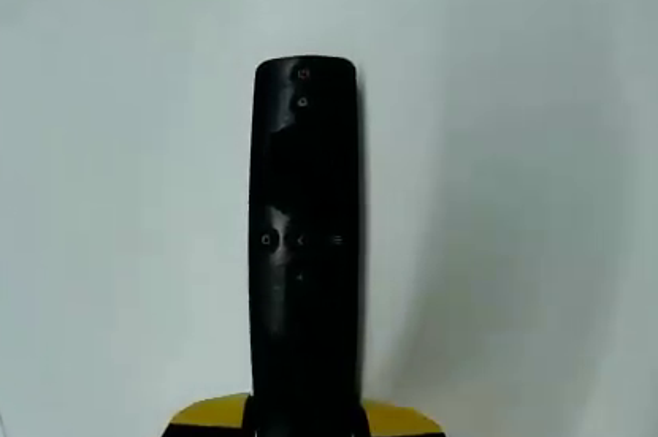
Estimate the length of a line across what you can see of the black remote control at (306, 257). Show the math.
Actual size ≈ 3.7 cm
Endpoints: (249, 257), (359, 257)
Apparent size = 359 - 249 = 110 px
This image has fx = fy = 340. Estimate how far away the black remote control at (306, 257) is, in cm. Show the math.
Depth = focal length * actual size / apparent size = 340 * 3.7 / 110 = 11.4 cm
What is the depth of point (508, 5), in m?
0.12
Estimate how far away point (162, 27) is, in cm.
14.1
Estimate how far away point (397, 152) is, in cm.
12.5
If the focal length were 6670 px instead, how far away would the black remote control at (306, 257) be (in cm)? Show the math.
Depth = focal length * actual size / apparent size = 6670 * 3.7 / 110 = 224.4 cm
